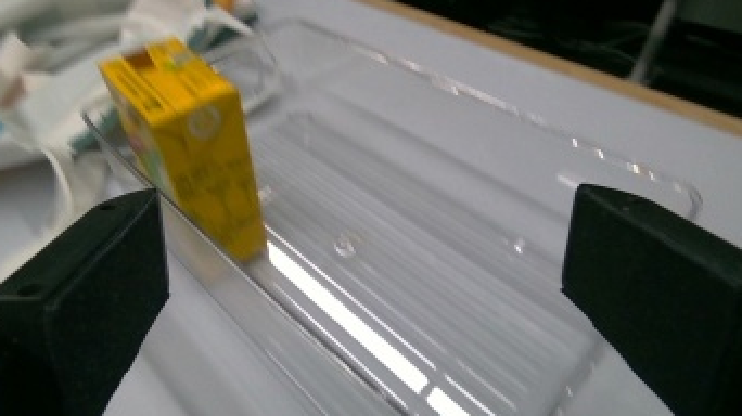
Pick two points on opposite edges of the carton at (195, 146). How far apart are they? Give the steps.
Actual size ≈ 12.2 cm
Endpoints: (154, 44), (242, 260)
Size in the image = √((242 - 154)² + (260 - 44)²) = 233 px
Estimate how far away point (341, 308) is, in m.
0.252
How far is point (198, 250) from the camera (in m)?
0.252
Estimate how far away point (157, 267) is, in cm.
8.6
